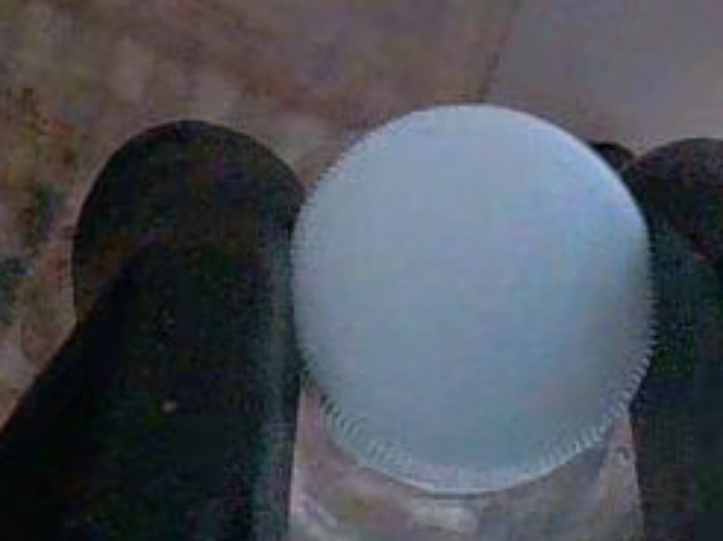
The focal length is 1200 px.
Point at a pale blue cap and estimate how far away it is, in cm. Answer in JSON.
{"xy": [471, 298], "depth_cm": 8.7}
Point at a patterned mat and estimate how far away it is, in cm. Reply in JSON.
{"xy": [101, 22], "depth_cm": 70.3}
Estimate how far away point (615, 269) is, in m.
0.089
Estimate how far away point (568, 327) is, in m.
0.088
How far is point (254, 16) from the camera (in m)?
0.697
